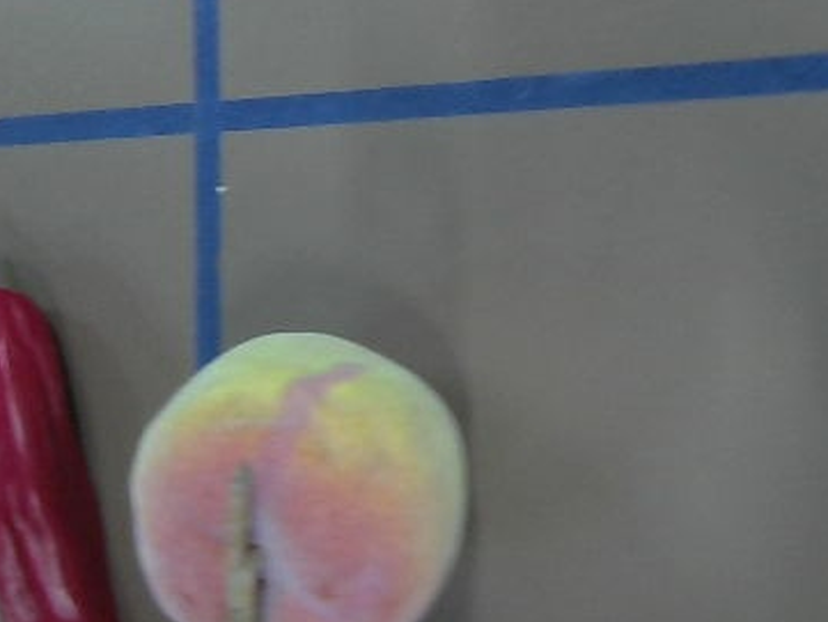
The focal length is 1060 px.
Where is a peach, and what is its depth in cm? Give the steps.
Location: (338, 448)
Edges: (138, 447), (458, 546)
Span in the image = √((458 - 138)² + (546 - 447)²) = 335 px
Real span ≈ 8.4 cm
Distance from the camera = focal length · real span / span in the image = 1060 · 8.4 / 335 = 26.6 cm
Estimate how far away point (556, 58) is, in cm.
29.9
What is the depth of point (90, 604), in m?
0.328
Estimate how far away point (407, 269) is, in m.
0.312
